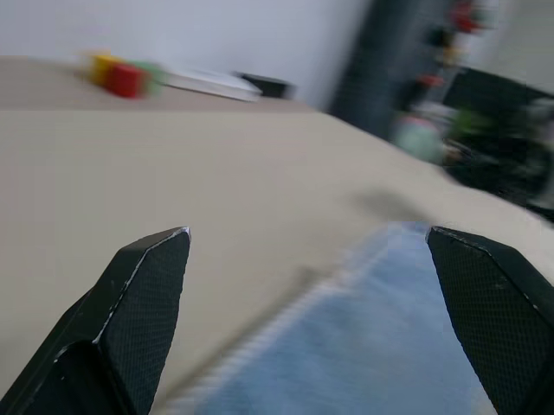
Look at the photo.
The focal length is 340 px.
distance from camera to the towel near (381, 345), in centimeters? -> 20.1 centimeters.
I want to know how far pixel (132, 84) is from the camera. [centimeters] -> 47.3 centimeters.
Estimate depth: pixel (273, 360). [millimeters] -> 169 millimeters.
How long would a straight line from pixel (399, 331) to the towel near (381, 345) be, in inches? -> 0.9 inches.
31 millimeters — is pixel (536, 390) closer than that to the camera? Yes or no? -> No.
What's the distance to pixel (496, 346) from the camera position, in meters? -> 0.070 meters.
